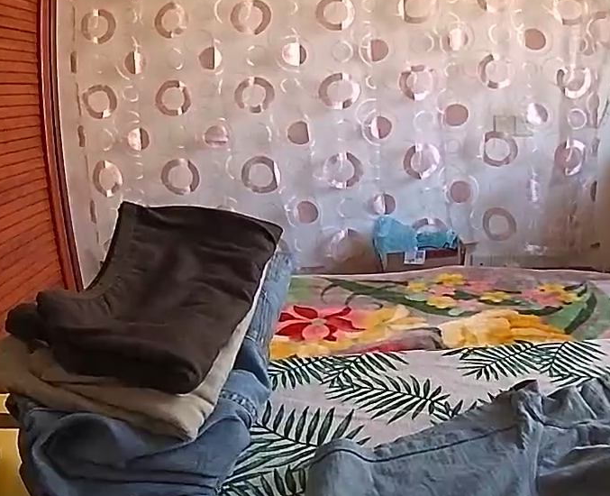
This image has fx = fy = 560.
Which is the far one, the spot at x=38, y=286 or the spot at x=147, y=68?
The spot at x=147, y=68
the spot at x=570, y=122 or the spot at x=341, y=316 nearer to camera
The spot at x=341, y=316
Could you estimate how far the spot at x=352, y=318 is from the camera?
4.3 ft
Tell me how far into the scene the spot at x=527, y=464 sits, measured from the camera.
1.1 ft
What's the camera depth reading for the spot at x=203, y=280?
1.4 ft
